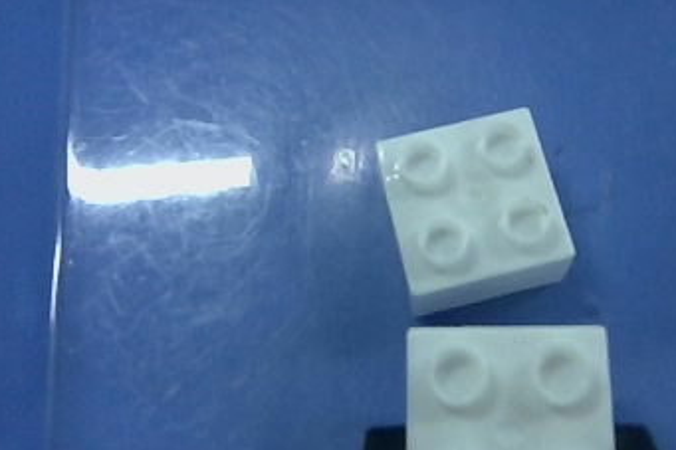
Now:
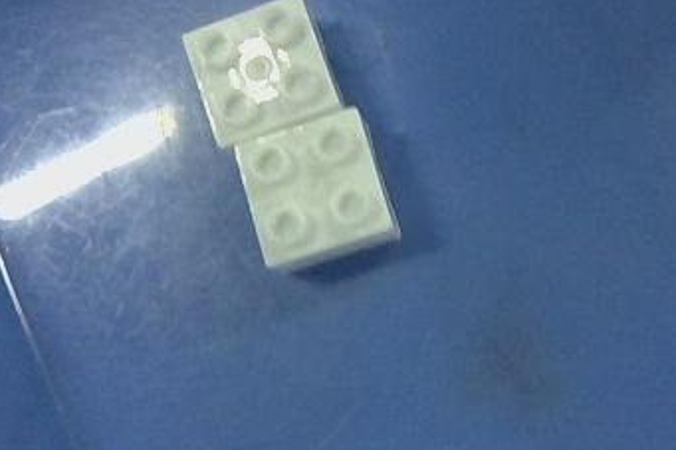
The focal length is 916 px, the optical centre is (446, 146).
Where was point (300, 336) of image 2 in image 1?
out of view
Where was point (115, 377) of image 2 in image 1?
out of view
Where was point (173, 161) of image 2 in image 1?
[307, 232]
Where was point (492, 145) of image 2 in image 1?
out of view
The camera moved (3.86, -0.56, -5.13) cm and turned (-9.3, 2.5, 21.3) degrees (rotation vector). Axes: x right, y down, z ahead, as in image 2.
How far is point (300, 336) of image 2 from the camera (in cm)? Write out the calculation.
Same point in image 1: out of view, so can't triangulate
Depth by eye ≈ 23.5 cm
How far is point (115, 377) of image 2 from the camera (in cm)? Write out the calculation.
Same point in image 1: out of view, so can't triangulate
Depth by eye ≈ 23.6 cm
